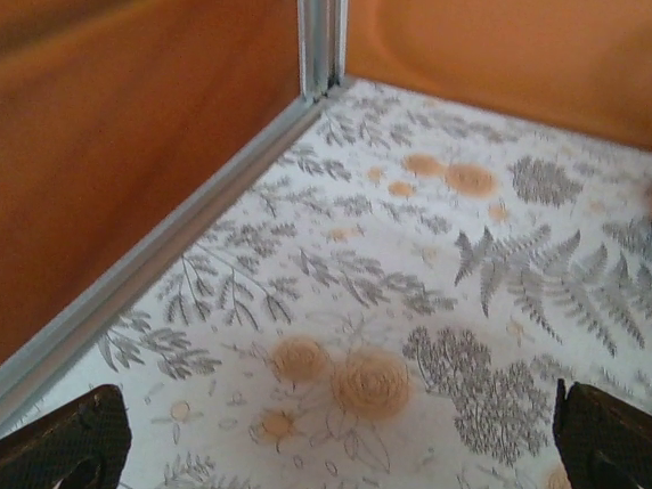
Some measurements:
Operator: Find the depth of the surface at <601, 415>.
(1) 5.6 inches
(2) 10.3 inches
(3) 3.0 inches
Robot: 3
Operator: Is it more than 30 inches from the camera to the surface at <401, 18>?
(1) No
(2) Yes
Robot: 1
Operator: What is the direct line distance between the surface at <401, 18> and the surface at <418, 128>?
(1) 5.1 inches
(2) 8.5 inches
Robot: 1
Operator: how far away is the surface at <418, 128> from the camera in this shot
(1) 1.7 inches
(2) 3.6 inches
(3) 7.5 inches
(4) 15.9 inches
Robot: 4
Operator: What's the camera depth reading for the surface at <540, 348>?
(1) 29.1 inches
(2) 50.4 inches
(3) 16.8 inches
(4) 9.7 inches
Robot: 4
Operator: Compared with the surface at <643, 190>, is the surface at <513, 325> farther from the camera?
(1) Yes
(2) No
Robot: 2
Operator: distance camera the surface at <473, 410>
(1) 5.6 inches
(2) 3.6 inches
(3) 8.7 inches
Robot: 3
